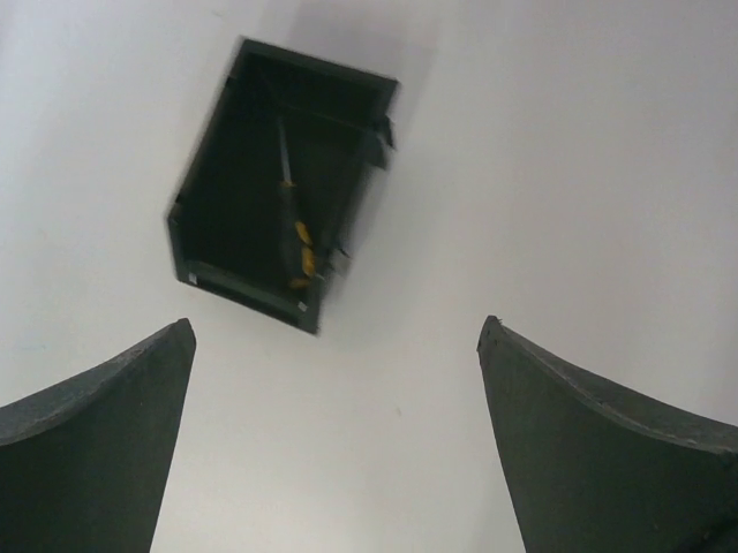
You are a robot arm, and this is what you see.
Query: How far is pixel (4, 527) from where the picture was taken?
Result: 6.3 centimeters
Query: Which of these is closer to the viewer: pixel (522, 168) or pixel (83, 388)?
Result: pixel (83, 388)
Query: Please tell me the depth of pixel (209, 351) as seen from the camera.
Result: 39.6 centimeters
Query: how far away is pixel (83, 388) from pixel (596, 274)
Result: 36.0 centimeters
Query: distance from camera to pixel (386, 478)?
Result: 37.1 centimeters
